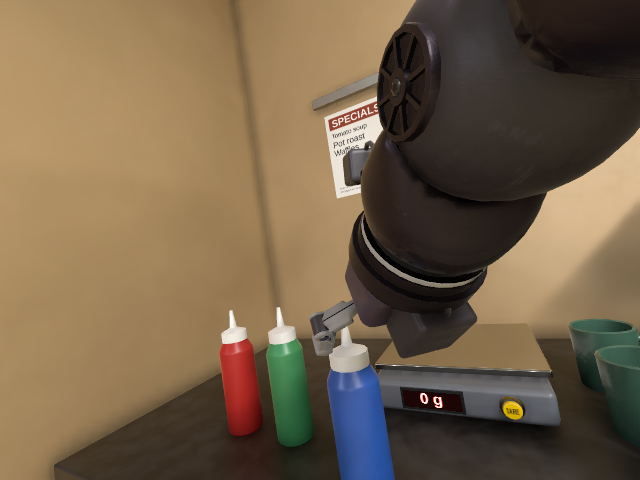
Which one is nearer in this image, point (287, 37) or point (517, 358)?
point (517, 358)

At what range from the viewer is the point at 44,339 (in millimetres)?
496

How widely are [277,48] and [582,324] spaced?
43.74 inches

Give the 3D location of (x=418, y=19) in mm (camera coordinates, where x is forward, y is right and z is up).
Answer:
(78, 26, 58)

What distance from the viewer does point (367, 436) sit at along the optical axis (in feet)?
0.945

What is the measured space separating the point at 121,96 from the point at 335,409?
0.777 metres

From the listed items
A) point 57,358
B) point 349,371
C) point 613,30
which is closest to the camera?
point 613,30

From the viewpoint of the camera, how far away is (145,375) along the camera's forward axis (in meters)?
0.626

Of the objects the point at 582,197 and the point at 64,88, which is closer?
the point at 64,88

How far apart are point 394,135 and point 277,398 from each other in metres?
0.437

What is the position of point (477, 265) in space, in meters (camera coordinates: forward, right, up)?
(0.117, 0.062, -0.010)

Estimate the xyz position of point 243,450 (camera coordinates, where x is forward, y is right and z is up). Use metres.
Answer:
(0.435, -0.112, -0.308)

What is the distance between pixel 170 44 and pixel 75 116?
1.246 ft

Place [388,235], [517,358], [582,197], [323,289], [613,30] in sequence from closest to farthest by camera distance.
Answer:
[613,30], [388,235], [517,358], [582,197], [323,289]

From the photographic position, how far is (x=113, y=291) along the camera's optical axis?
0.598m

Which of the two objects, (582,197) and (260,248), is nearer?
(582,197)

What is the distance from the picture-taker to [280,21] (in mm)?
1003

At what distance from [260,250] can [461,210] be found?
94.4 centimetres

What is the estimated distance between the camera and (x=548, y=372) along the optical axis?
0.400 metres

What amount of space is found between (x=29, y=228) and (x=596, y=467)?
844 mm

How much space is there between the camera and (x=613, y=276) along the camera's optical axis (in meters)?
0.627

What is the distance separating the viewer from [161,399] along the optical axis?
0.647 m

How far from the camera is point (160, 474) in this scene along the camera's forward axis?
1.344 ft
